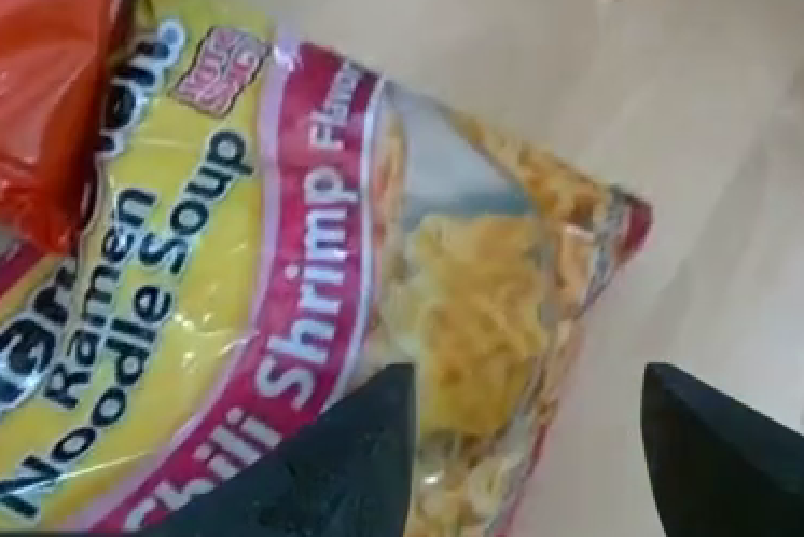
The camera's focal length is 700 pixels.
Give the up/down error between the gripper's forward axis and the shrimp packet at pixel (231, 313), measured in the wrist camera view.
Up: 12 millimetres

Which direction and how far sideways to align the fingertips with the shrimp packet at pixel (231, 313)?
Left: 45 millimetres

